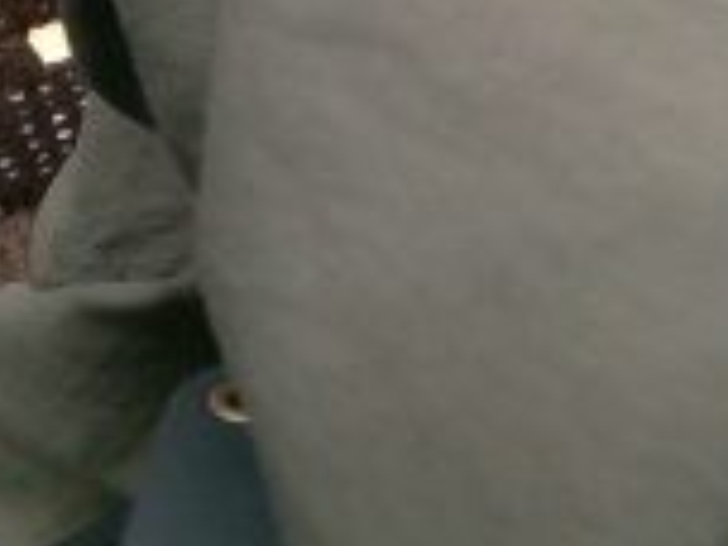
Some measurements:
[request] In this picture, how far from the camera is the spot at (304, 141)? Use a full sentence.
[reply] The spot at (304, 141) has a depth from the camera of 0.07 m.
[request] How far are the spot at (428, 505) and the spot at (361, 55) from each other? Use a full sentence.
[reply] The Euclidean distance from the spot at (428, 505) to the spot at (361, 55) measures 0.03 m.
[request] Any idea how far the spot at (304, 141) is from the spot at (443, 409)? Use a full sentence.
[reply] The 3D distance between the spot at (304, 141) and the spot at (443, 409) comes to 0.02 m.
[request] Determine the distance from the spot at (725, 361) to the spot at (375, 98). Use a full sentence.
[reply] The spot at (725, 361) and the spot at (375, 98) sit about 0.03 m from each other.
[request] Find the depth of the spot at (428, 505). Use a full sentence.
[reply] From the lens, the spot at (428, 505) is about 0.06 m away.
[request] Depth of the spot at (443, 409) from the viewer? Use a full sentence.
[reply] The camera sees the spot at (443, 409) at a depth of 0.06 m.
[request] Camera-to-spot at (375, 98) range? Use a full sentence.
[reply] From where the picture was taken, the spot at (375, 98) is about 0.07 m away.
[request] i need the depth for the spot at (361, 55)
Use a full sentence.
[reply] Along the camera's viewing axis, the spot at (361, 55) is 0.07 m out.
